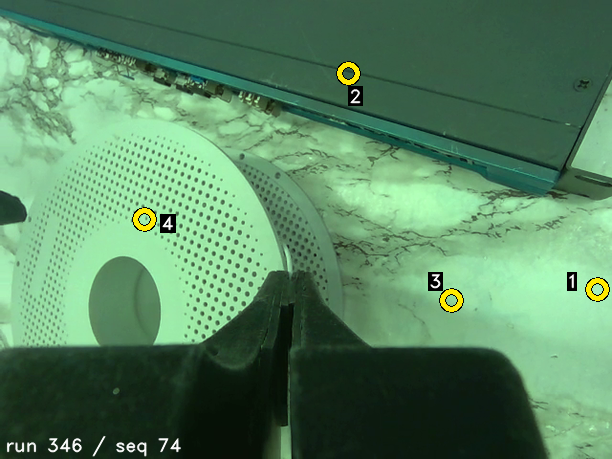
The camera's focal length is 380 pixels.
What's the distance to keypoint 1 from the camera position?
16.1cm.
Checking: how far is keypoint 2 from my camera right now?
16.9cm.
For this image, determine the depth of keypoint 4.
18.7cm.
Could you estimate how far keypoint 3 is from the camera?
18.7cm.
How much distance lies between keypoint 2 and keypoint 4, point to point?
12.1cm.
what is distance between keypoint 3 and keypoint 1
6.1cm.
